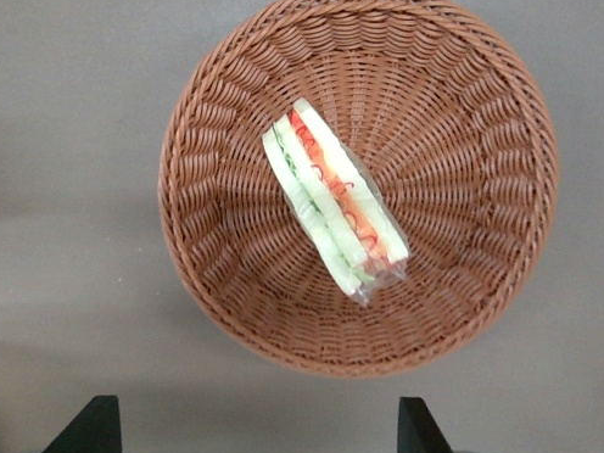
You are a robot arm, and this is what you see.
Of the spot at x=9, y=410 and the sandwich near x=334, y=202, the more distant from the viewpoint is the spot at x=9, y=410.
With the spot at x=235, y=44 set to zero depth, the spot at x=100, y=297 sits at 4.2 inches.
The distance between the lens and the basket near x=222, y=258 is 15.5 inches.
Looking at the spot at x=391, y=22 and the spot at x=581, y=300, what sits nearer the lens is the spot at x=391, y=22.
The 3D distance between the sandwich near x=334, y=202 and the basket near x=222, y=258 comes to 5.1 inches.
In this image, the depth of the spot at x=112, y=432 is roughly 5.5 inches.
